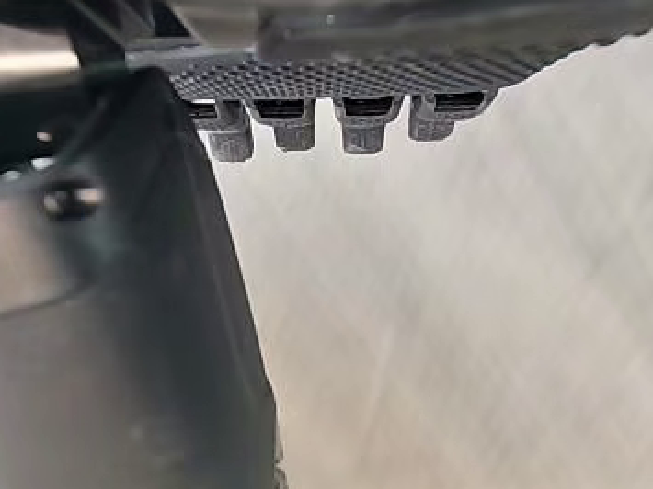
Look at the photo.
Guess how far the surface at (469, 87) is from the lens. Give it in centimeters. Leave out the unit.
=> 9
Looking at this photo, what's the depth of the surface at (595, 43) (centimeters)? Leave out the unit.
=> 7
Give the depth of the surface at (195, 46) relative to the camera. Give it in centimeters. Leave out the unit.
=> 8
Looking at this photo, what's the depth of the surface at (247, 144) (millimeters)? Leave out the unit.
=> 128
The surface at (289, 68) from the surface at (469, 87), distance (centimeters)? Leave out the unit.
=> 3
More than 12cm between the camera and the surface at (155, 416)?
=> no
